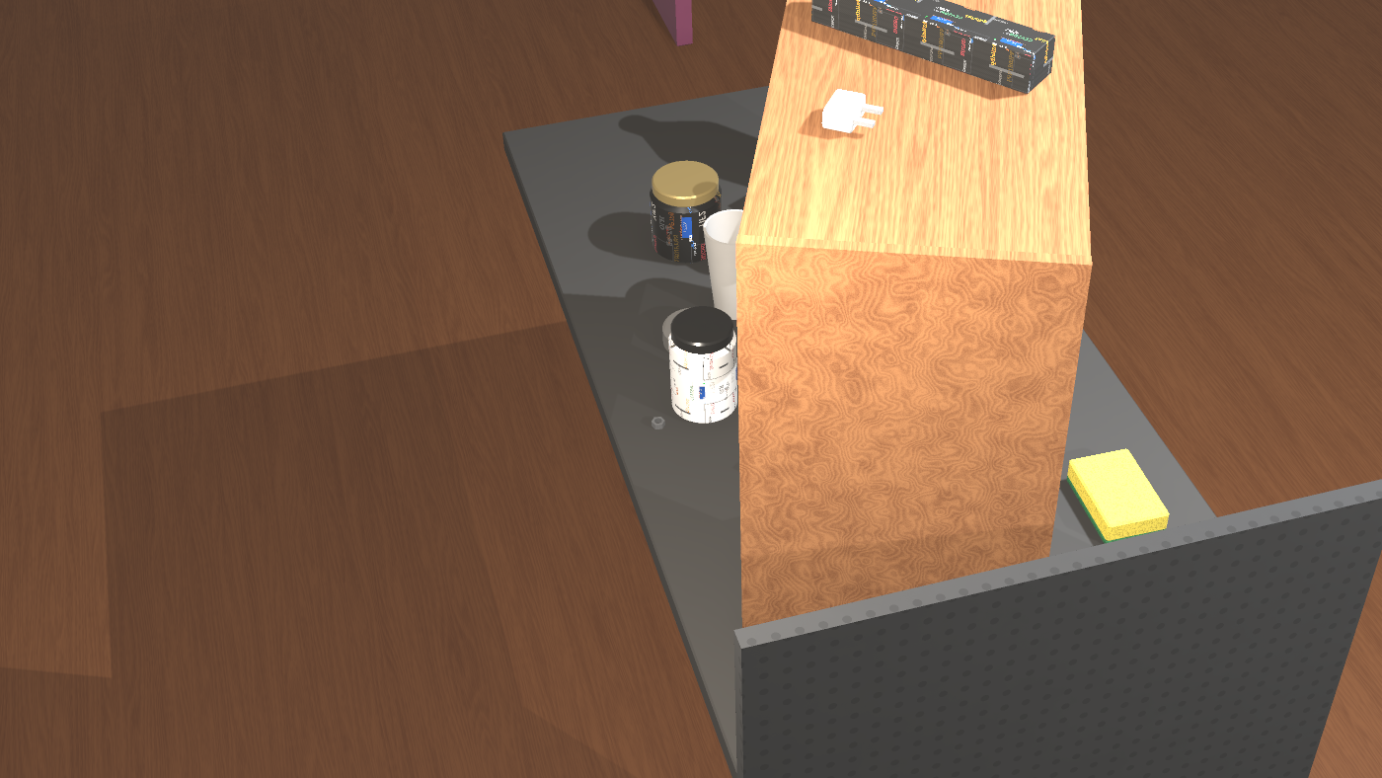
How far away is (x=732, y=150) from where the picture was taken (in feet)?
7.644

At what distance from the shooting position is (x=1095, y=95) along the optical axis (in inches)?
159.37

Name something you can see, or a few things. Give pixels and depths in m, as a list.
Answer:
- sponge (1116, 496): 1.791 m

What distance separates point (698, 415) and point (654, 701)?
3.197 feet

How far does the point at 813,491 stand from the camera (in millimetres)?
1576

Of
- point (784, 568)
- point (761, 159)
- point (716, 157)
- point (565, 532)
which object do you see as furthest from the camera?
point (565, 532)

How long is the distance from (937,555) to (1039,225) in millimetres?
342

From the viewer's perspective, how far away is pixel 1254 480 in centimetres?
310.3

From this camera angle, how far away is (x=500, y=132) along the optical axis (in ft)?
13.140

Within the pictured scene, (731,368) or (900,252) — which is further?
(731,368)

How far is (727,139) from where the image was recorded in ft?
7.708

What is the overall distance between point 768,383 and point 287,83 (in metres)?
2.961

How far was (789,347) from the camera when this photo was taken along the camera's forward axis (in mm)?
1471

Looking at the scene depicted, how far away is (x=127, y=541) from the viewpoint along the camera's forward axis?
3.074 meters

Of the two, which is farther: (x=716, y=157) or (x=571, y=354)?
(x=571, y=354)

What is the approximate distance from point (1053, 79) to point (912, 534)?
1.382 feet

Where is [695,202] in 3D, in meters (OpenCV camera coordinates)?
(0.005, -0.218, 2.091)

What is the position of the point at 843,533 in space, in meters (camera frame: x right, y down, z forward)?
(0.137, 0.130, 1.606)
